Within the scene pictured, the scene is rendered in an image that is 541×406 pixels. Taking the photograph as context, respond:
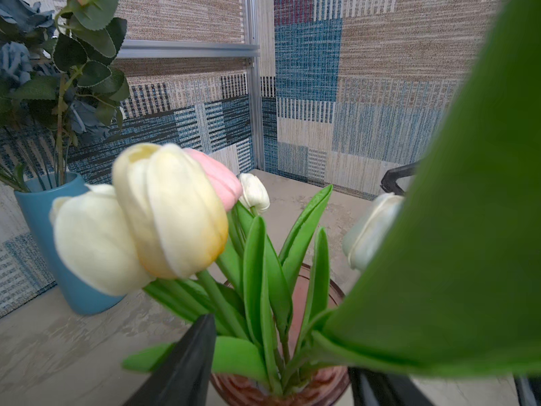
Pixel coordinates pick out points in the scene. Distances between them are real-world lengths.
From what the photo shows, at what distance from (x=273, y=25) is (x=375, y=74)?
0.34 metres

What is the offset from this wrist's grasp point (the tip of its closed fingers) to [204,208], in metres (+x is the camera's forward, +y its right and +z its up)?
(-0.021, -0.024, 0.046)

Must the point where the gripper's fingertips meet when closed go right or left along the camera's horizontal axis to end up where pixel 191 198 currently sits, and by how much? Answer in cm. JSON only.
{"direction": "left", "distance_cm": 2.6}

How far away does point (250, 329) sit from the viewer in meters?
0.13

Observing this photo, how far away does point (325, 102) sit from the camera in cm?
68.2

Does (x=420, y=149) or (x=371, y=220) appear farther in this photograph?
(x=420, y=149)

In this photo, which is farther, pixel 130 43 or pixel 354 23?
pixel 354 23

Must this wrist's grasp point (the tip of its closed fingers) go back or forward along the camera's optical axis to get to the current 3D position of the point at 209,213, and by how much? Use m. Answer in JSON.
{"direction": "back", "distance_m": 0.020}

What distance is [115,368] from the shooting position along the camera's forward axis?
1.100 ft

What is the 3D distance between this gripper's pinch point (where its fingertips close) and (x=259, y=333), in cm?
4.1

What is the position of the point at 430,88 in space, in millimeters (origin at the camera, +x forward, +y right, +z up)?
(519, 382, 254)

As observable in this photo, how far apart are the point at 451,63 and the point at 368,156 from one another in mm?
272

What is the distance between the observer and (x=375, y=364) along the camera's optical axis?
5.9 cm

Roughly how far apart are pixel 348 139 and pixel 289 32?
34.4cm

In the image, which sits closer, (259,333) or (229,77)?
(259,333)

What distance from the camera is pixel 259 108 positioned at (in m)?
0.83

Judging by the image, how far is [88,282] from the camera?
0.282 feet

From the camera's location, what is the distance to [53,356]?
1.161 ft

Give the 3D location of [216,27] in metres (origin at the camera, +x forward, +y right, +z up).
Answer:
(0.624, -0.149, 0.457)

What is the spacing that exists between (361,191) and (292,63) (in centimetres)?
43.8

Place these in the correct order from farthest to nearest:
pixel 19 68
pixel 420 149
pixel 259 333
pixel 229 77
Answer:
pixel 229 77 → pixel 420 149 → pixel 19 68 → pixel 259 333

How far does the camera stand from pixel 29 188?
1.086 feet

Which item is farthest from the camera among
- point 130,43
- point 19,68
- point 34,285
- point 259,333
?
point 34,285

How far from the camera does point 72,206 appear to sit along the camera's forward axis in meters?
0.08

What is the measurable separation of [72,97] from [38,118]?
5.1 cm

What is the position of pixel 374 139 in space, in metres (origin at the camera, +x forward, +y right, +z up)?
(0.646, 0.302, 0.175)

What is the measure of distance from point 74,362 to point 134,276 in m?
0.39
